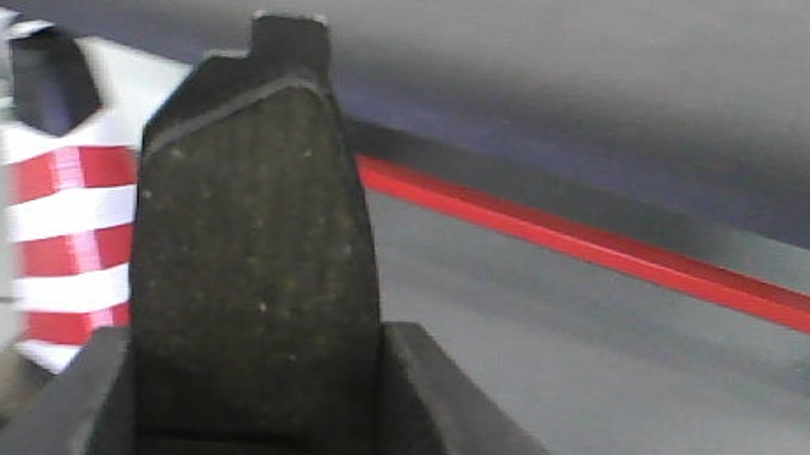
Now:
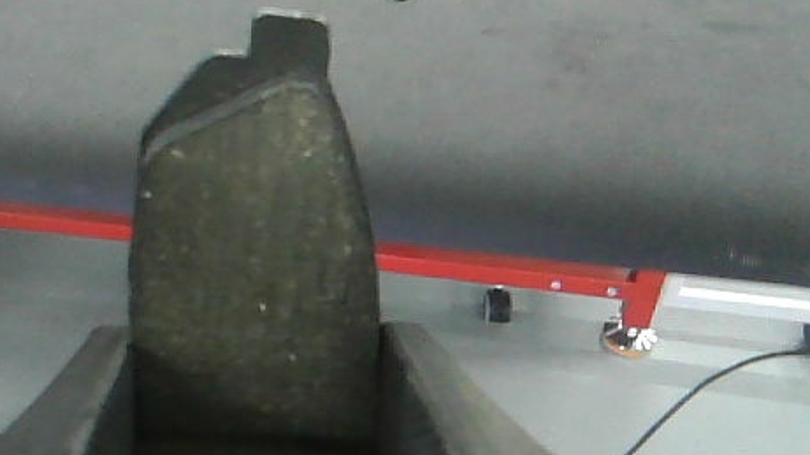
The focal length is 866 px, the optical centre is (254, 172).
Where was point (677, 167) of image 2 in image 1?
out of view
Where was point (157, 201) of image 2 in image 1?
moved
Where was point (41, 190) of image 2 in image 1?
[480, 142]
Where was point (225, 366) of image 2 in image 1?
moved
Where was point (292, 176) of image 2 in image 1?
moved
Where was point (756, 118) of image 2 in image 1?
out of view
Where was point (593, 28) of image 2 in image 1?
out of view
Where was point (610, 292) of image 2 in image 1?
out of view
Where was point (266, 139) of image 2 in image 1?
moved
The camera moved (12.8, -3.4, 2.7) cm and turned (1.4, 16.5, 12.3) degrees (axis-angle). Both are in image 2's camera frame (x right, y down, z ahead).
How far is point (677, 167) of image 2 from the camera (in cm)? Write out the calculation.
Same point in image 1: out of view, so can't triangulate
Estimated depth ≈ 52.9 cm
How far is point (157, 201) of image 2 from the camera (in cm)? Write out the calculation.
Same point in image 1: it moved, so can't triangulate
Estimated depth ≈ 11.2 cm
